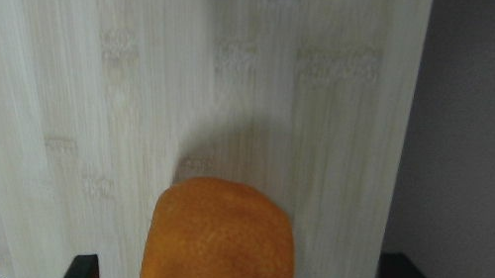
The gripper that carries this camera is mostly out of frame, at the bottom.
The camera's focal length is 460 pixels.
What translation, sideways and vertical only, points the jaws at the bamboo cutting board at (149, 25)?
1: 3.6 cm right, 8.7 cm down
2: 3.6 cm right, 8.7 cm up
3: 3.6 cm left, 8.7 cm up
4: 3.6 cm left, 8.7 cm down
3: 3.6 cm left, 8.7 cm up
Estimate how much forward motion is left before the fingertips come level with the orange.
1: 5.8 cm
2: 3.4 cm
2: 3.4 cm
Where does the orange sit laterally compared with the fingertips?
0.5 cm left.
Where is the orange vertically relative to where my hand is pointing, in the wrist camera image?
1.8 cm down.
